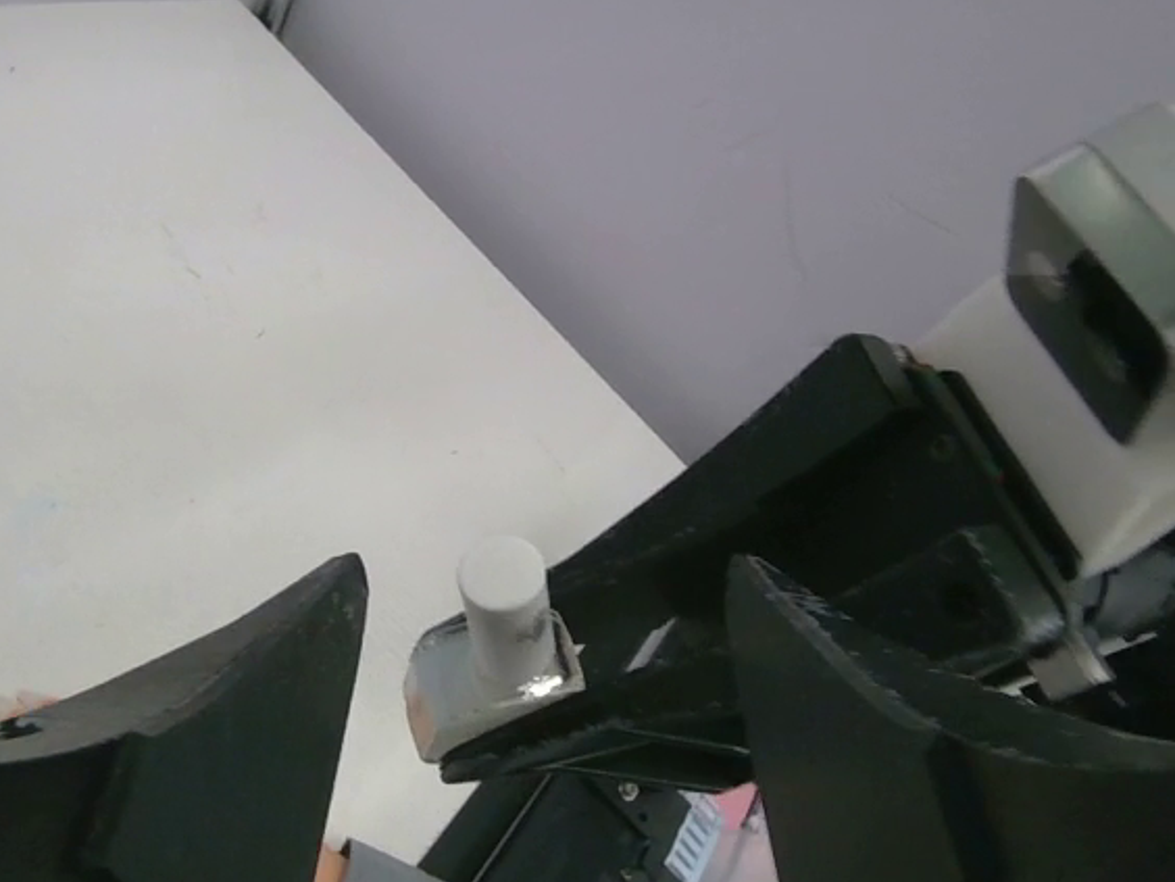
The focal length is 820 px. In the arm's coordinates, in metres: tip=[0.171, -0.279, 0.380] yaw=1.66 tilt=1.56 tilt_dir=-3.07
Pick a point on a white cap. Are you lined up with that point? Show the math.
White cap: pixel (501, 572)
Going straight down, the gripper lands at: (462, 647)
Offset right in the picture ≈ -0.008 m, after correcting for the viewing angle (in raw pixels, the point is right of the landing spot)
Offset up in the picture ≈ -0.002 m
Picture right, in the arm's axes = (cos(yaw), sin(yaw)) = (cos(1.66), sin(1.66)) = (-0.089, 0.996)
Picture up, in the arm's axes = (-sin(yaw), cos(yaw)) = (-0.996, -0.089)
Move = offset right × picture right + offset up × picture up = -0.008 × (-0.089, 0.996) + (-0.002) × (-0.996, -0.089) = (0.003, -0.008) m
Goal = tip + move = (0.171, -0.279) + (0.003, -0.008) = (0.174, -0.287) m
Length of the move = √(0.003² + (-0.008)²) = 0.009 m
Lined up (within 0.02 m)? 0.009 < 0.02, so yes
